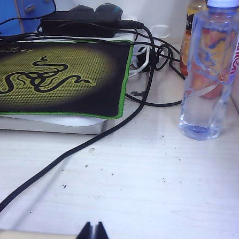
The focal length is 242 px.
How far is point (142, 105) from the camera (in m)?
0.40
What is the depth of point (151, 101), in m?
0.42
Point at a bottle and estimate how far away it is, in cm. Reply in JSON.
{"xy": [212, 70], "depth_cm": 27.8}
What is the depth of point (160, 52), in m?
0.51
